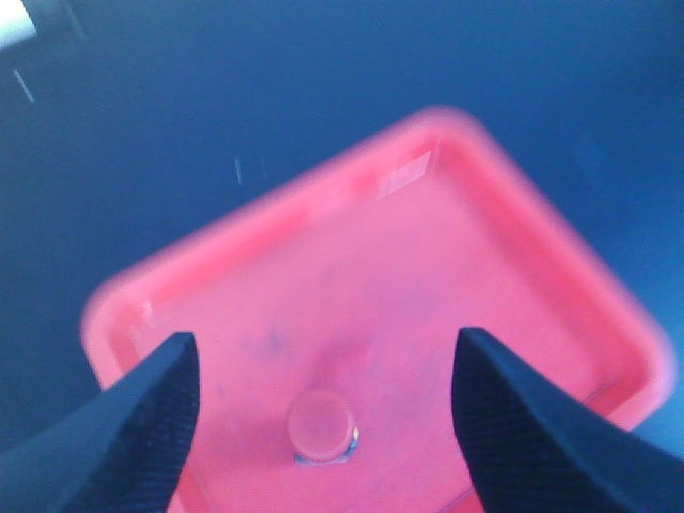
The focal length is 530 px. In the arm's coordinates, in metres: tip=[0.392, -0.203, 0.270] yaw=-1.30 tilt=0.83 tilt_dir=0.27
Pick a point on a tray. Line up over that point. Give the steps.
Tray: pixel (512, 268)
Going straight down, the gripper lands at: (321, 442)
Gap right in the image ≈ 0.152 m
Gap up in the image ≈ 0.135 m
Image right, in the arm's axes = (cos(yaw), sin(yaw)) = (cos(-1.30), sin(-1.30)) = (0.267, -0.964)
Image up, in the arm's axes = (-sin(yaw), cos(yaw)) = (0.964, 0.267)
Move = gap right × image right + gap up × image up = 0.152 × (0.267, -0.964) + 0.135 × (0.964, 0.267) = (0.171, -0.110) m
New position = tip + move = (0.392, -0.203) + (0.171, -0.110) = (0.563, -0.313) m
Length of the move = √(0.171² + (-0.110)²) = 0.203 m
Lined up already (within 0.02 m)? 0.203 ≥ 0.02, so no
